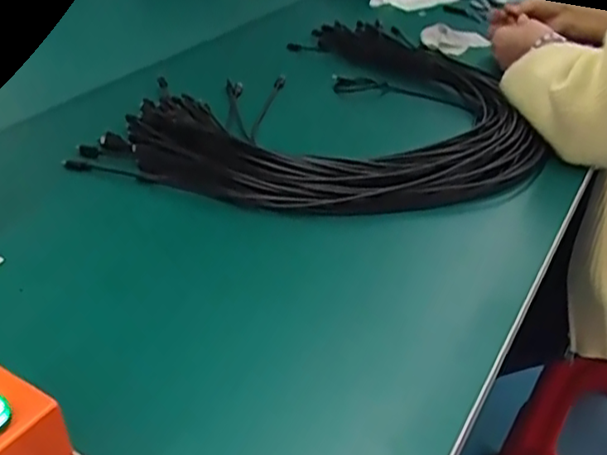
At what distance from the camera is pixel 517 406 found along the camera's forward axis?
47.73 inches

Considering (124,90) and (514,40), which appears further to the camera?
(514,40)

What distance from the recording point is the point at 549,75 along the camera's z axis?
2.307 feet

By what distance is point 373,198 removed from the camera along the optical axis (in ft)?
2.055

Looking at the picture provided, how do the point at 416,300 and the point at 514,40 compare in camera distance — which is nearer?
the point at 416,300

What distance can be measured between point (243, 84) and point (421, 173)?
36.2 centimetres

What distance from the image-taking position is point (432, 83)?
0.916 meters

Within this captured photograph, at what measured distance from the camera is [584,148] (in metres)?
0.668

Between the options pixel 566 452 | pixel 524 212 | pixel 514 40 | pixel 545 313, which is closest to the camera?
pixel 524 212

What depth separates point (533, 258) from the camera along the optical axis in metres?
0.707

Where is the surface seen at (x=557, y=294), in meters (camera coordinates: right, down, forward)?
(0.310, 0.082, 0.785)

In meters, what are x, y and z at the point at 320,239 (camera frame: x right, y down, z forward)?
(0.018, 0.012, 0.660)

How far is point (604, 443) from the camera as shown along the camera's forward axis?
1.376 metres

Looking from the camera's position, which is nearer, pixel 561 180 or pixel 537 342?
pixel 561 180

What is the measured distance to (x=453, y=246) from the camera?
2.225ft

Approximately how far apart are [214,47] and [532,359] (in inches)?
26.18

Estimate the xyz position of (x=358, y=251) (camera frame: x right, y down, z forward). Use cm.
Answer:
(5.7, 2.4, 66.7)

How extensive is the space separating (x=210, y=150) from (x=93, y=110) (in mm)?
233

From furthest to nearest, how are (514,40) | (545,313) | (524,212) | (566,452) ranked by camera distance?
(566,452), (514,40), (545,313), (524,212)

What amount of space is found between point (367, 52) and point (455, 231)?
0.479m

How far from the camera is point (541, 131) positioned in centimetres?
74.2

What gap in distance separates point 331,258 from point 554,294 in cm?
30.1

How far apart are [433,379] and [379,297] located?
0.420ft
